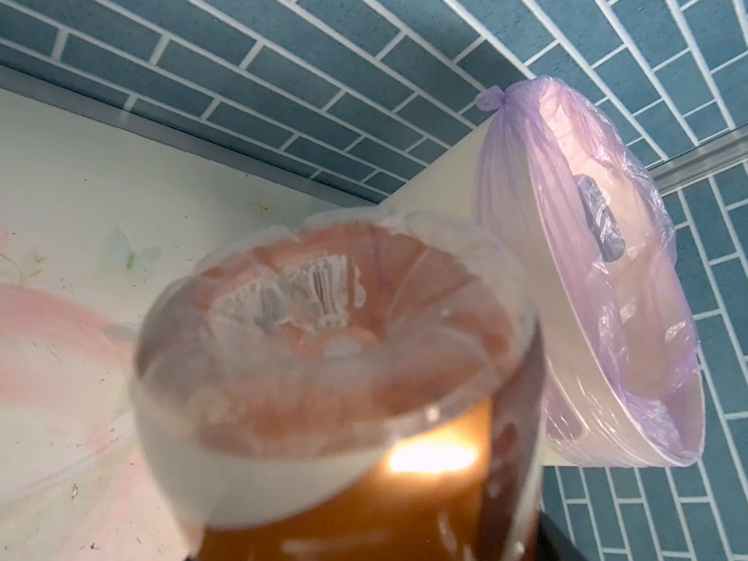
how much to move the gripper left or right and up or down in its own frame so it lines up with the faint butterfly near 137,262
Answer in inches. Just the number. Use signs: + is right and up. [-8.1, -3.2]
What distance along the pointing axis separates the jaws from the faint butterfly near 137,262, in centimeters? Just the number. 27.6
